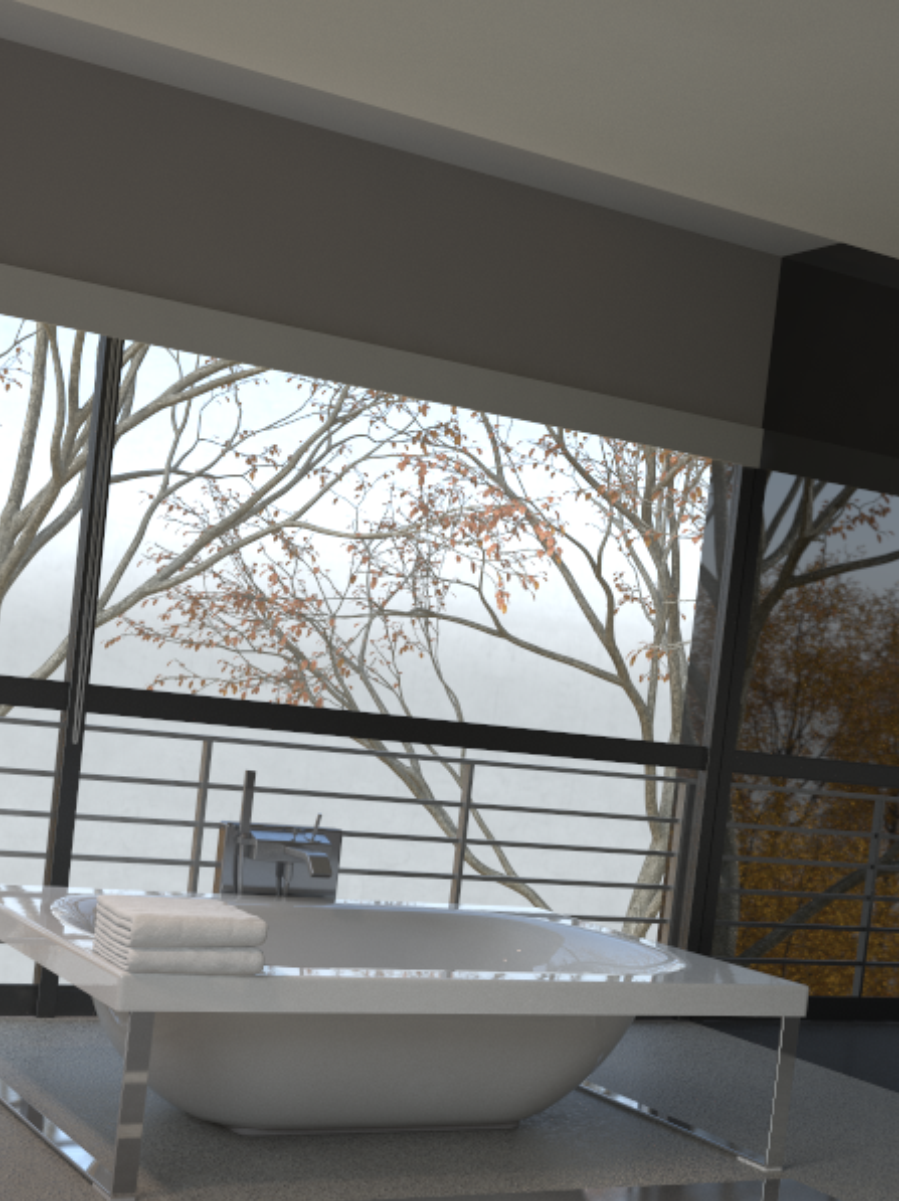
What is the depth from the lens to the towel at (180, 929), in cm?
402.7
